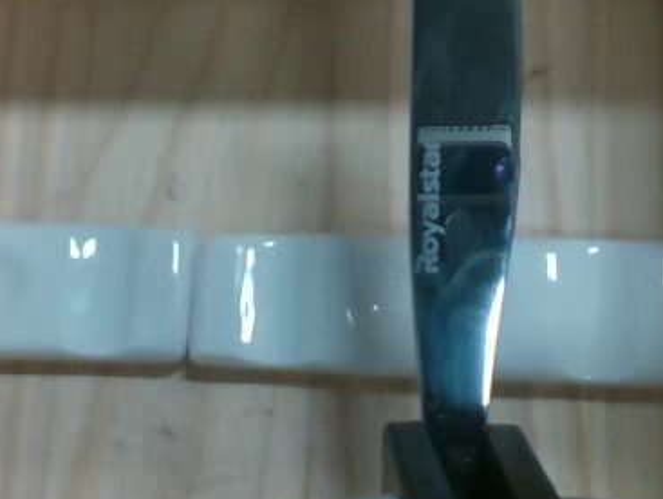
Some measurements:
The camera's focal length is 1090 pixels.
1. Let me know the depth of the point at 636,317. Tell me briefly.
Estimated at 247mm.
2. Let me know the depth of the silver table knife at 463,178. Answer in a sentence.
I'd say 176mm.
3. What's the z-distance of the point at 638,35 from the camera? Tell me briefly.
Looks like 275mm.
